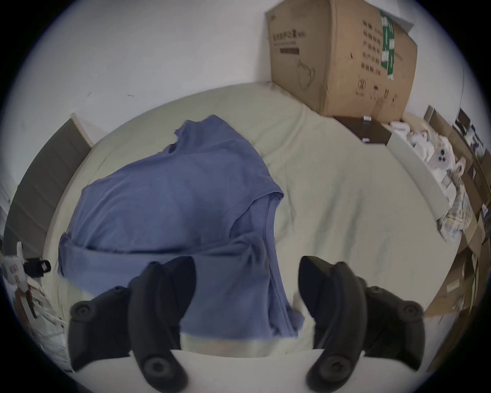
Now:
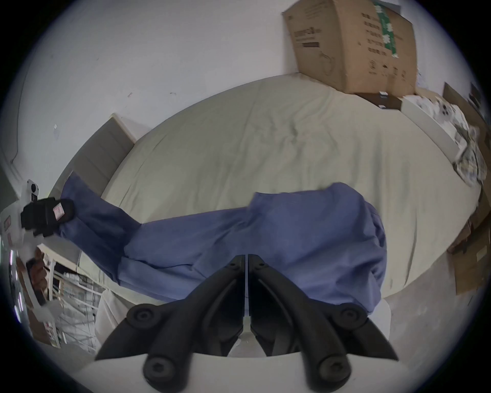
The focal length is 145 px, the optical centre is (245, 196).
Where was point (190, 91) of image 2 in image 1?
[149, 94]
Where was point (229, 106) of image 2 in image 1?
[179, 120]
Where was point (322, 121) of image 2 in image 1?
[282, 166]
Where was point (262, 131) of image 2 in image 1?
[199, 175]
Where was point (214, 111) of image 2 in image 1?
[163, 126]
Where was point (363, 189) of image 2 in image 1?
hidden
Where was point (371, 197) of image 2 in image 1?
hidden
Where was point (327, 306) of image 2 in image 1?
on the gripper
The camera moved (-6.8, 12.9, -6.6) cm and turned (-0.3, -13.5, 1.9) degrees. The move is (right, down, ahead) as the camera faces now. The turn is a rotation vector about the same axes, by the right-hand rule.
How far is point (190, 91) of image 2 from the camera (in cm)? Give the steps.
In image 1: (149, 94)
Lens distortion: too large to triangulate
Depth by eye ≈ 84.7 cm
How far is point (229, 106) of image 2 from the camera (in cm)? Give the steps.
In image 1: (179, 120)
Lens distortion: too large to triangulate
Depth by eye ≈ 57.2 cm
